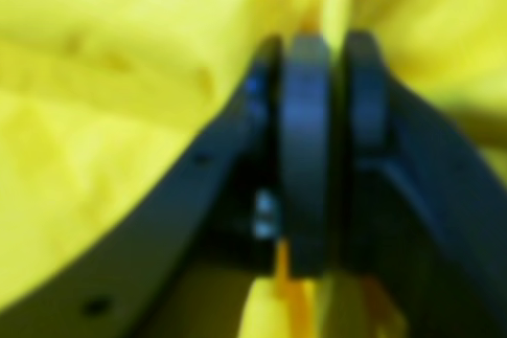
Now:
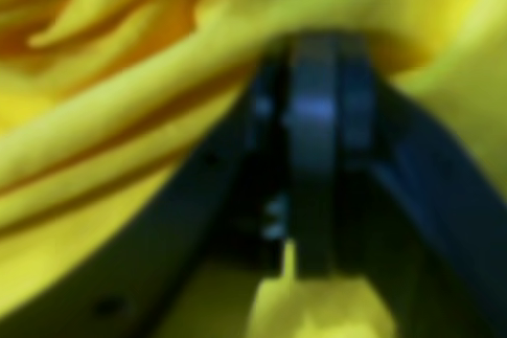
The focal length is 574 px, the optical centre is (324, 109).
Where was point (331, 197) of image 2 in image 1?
on the gripper
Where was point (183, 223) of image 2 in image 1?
on the gripper
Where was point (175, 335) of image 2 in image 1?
on the gripper
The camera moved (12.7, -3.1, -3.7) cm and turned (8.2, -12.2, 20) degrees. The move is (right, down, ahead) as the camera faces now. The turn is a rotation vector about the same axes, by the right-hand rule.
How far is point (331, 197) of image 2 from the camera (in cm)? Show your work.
In image 1: it moves with the camera, so can't triangulate
Depth ≈ 9.1 cm
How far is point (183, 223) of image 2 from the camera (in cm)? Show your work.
In image 1: it moves with the camera, so can't triangulate
Depth ≈ 7.2 cm
